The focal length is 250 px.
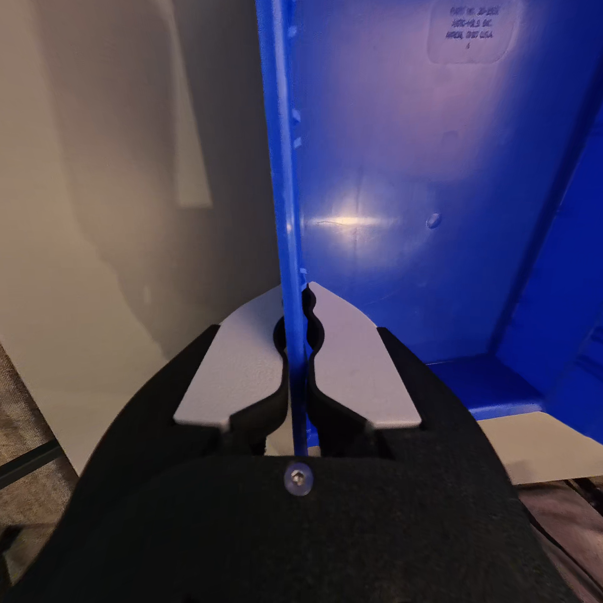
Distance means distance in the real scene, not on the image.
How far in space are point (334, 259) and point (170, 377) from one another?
0.13 metres

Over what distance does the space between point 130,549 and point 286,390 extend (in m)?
0.04

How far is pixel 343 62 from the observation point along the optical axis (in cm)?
12.5

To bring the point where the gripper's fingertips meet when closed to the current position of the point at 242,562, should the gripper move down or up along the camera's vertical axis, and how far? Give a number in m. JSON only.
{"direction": "down", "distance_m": 0.049}

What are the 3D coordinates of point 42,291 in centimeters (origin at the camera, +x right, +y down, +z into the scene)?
(-16.1, -0.6, 15.8)

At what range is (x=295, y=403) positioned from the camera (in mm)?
99

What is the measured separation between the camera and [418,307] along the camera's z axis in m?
0.20

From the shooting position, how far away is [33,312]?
0.536ft

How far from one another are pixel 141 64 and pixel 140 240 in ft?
0.27

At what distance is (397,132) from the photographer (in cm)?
14.3

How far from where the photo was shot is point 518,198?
0.562ft

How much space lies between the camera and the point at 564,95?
147 mm

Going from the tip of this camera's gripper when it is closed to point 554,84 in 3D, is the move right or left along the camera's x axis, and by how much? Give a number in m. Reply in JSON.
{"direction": "right", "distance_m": 0.144}

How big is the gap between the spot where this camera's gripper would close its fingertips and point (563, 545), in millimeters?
566

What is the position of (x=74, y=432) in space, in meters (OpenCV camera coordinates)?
(-0.194, 0.112, 0.216)

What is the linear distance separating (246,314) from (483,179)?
174 millimetres

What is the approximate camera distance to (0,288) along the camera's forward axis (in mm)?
153

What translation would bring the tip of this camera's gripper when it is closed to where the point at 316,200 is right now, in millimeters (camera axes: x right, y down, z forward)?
(10, -53, 9)

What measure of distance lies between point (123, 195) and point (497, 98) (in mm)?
216

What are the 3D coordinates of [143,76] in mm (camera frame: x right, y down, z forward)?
(-74, -105, 118)

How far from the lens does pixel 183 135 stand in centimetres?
13.1

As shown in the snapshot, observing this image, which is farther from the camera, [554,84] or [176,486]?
[554,84]

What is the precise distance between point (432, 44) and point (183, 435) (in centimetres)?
19.7

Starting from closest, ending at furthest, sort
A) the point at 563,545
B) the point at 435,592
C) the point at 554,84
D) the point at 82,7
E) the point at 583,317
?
the point at 435,592, the point at 82,7, the point at 554,84, the point at 583,317, the point at 563,545

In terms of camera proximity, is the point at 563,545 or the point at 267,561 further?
the point at 563,545

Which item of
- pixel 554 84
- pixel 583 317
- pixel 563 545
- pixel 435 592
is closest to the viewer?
pixel 435 592

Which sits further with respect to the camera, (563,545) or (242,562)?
(563,545)
